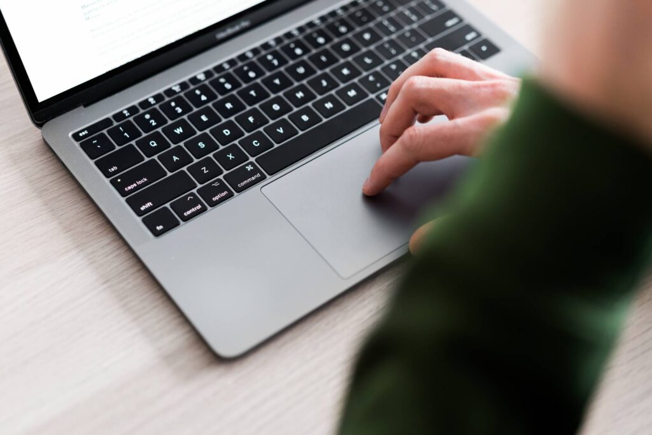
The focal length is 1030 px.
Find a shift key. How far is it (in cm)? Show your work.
Location: (161, 193)
Edge pixels: (131, 207), (191, 178)
Size in the image = sqrt((191 - 131)^2 + (207 - 178)^2) = 67 px
Actual size: about 3.6 cm
Distance from the camera = focal length * actual size / size in the image = 1030 * 3.6 / 67 = 55.3 cm
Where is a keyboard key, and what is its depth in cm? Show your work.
Location: (319, 137)
Edge pixels: (263, 167), (379, 104)
Size in the image = sqrt((379 - 263)^2 + (167 - 104)^2) = 132 px
Actual size: about 7.5 cm
Distance from the camera = focal length * actual size / size in the image = 1030 * 7.5 / 132 = 58.5 cm
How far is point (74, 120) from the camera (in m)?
0.585
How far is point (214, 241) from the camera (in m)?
0.540
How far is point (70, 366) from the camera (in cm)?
50.8
